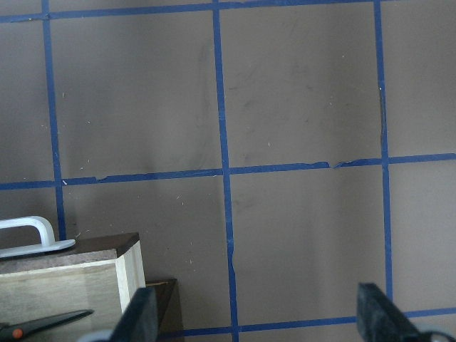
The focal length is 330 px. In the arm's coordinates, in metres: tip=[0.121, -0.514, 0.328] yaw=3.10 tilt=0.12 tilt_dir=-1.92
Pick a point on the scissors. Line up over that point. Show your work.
Scissors: at (16, 331)
Going straight down, the gripper lands at: (231, 214)
Offset right in the image ≈ -0.225 m
Offset up in the image ≈ -0.097 m
Image right, in the arm's axes = (cos(yaw), sin(yaw)) = (cos(3.10), sin(3.10)) = (-0.999, 0.042)
Image up, in the arm's axes = (-sin(yaw), cos(yaw)) = (-0.042, -0.999)
Move = offset right × image right + offset up × image up = -0.225 × (-0.999, 0.042) + (-0.097) × (-0.042, -0.999) = (0.229, 0.087) m
Target = tip + move = (0.121, -0.514) + (0.229, 0.087) = (0.350, -0.427) m
Length of the move = √(0.229² + 0.087²) = 0.245 m
Lined up to begin with (within 0.02 m)? 0.245 ≥ 0.02, so no
